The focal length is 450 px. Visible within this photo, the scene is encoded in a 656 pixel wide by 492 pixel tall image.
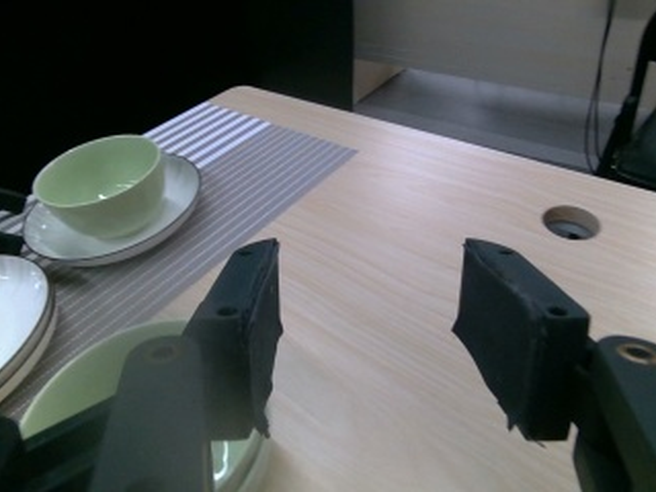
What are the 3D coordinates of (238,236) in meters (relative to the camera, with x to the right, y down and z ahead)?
(-0.089, -0.009, 0.446)

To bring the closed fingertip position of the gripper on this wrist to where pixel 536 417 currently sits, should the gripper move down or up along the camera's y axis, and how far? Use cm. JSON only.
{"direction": "down", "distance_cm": 2.3}

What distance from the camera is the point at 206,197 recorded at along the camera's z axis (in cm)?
50.3

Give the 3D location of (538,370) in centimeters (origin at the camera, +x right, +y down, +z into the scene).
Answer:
(3.4, 2.0, 7.2)

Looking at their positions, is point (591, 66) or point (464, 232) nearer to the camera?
point (464, 232)

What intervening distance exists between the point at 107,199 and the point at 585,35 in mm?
1415

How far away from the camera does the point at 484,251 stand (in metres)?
0.093

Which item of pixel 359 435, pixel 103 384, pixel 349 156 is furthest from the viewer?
pixel 349 156

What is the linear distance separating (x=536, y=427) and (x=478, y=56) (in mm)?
1673

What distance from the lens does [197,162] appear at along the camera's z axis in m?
0.563

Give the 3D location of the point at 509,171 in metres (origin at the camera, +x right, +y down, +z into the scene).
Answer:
(0.197, -0.081, 0.480)

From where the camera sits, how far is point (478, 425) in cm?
28.3

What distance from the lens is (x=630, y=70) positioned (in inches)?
49.37

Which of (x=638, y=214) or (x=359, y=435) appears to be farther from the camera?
(x=638, y=214)

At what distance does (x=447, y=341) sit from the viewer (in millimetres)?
331

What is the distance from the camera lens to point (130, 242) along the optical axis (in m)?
0.440

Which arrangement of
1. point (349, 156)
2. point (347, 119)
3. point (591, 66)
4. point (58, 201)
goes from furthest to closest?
point (591, 66)
point (347, 119)
point (349, 156)
point (58, 201)

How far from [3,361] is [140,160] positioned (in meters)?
0.227

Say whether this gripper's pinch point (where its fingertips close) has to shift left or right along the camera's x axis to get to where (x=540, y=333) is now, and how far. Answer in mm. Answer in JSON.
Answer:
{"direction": "right", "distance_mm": 24}

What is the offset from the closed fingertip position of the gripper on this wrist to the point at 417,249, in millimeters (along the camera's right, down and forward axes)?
(72, -3, 295)

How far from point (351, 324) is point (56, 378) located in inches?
7.87

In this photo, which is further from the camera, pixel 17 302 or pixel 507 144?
pixel 507 144

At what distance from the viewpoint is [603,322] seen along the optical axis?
0.328m

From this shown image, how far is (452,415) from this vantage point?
290mm

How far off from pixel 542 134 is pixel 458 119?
33.8cm

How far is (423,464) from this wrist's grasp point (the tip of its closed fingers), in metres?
0.208

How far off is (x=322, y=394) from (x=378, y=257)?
14.1 cm
